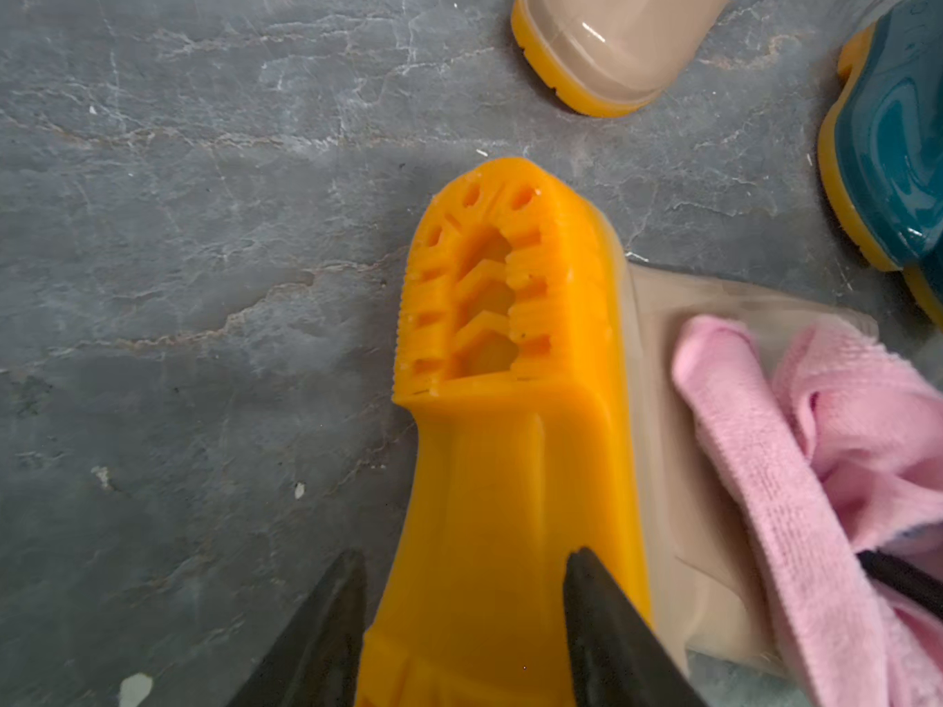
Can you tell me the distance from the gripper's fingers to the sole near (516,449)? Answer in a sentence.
The distance from the fingertips to the sole near (516,449) is 0.026 meters.
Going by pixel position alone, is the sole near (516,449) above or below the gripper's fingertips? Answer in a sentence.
In the frame, the sole near (516,449) is above the gripper's fingertips.
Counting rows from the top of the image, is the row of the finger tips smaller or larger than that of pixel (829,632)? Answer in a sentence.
The row number is smaller for the finger tips.
